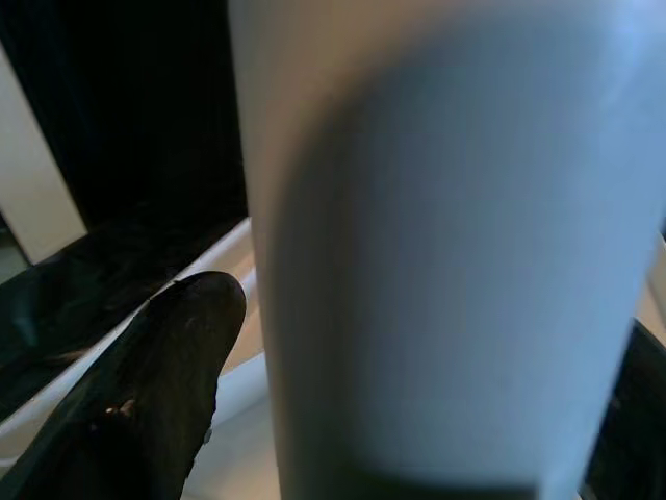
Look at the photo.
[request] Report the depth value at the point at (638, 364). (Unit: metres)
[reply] The point at (638, 364) sits about 0.063 m away.
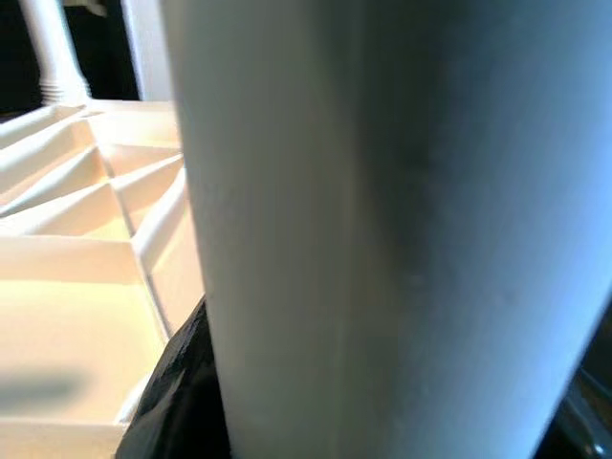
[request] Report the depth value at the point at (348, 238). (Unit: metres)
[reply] The point at (348, 238) sits about 0.048 m away.
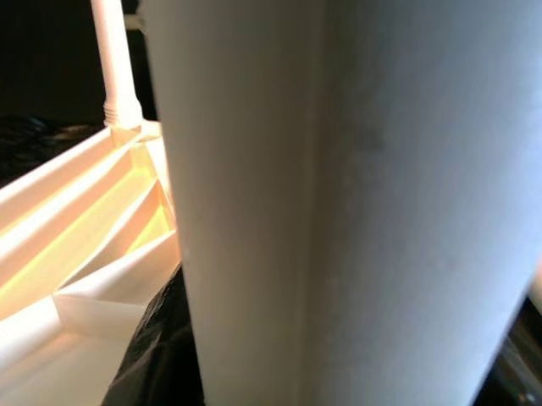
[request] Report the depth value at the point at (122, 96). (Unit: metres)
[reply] The point at (122, 96) sits about 0.411 m away.
